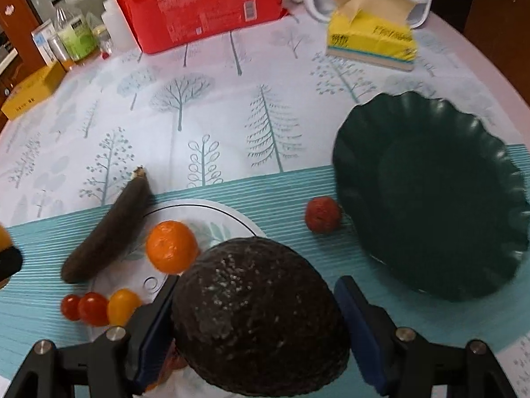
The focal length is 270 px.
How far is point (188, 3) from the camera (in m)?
0.346
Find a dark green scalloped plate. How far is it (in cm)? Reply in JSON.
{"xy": [432, 191], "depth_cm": 23.3}
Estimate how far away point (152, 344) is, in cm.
7.2
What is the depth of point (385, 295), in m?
0.202
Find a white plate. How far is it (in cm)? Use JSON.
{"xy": [186, 394], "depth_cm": 18.2}
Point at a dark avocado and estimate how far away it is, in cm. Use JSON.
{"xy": [260, 326], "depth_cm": 7.9}
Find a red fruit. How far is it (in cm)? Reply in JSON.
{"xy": [324, 213], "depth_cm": 21.5}
